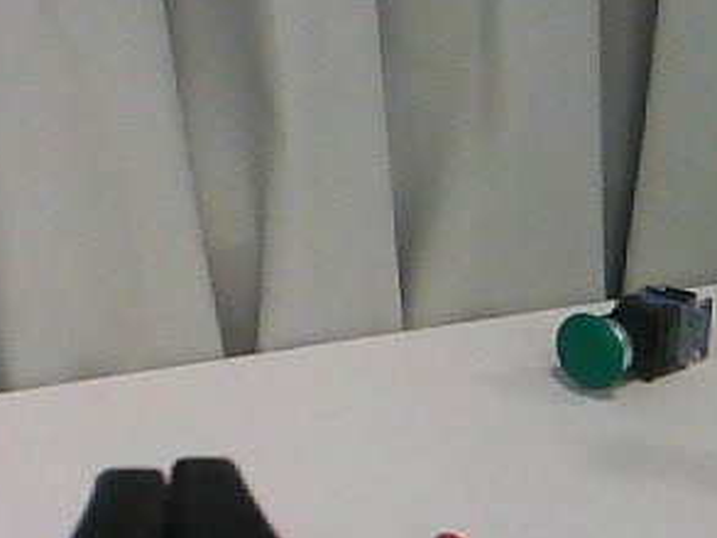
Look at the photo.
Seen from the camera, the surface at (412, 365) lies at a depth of 644 millimetres.
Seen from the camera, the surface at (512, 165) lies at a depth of 658 millimetres.
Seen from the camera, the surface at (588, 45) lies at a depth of 640 millimetres.
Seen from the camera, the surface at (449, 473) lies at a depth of 548 millimetres.
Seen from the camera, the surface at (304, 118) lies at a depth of 614 millimetres.
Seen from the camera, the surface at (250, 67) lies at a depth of 614 millimetres.
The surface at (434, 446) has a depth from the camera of 568 millimetres.
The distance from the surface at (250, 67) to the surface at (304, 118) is 39 millimetres.
